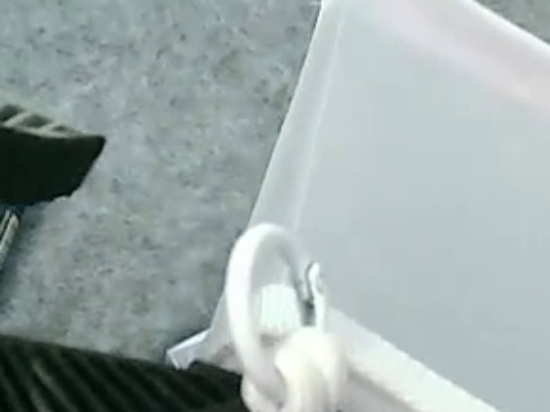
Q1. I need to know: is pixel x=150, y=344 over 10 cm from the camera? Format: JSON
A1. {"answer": true}

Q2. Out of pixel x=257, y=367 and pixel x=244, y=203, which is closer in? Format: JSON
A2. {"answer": "pixel x=257, y=367"}

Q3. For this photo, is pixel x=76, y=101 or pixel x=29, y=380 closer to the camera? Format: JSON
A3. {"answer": "pixel x=29, y=380"}

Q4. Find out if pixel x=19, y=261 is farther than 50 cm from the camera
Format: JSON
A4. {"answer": false}

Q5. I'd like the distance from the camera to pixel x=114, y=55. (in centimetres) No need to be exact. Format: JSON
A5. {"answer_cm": 32}

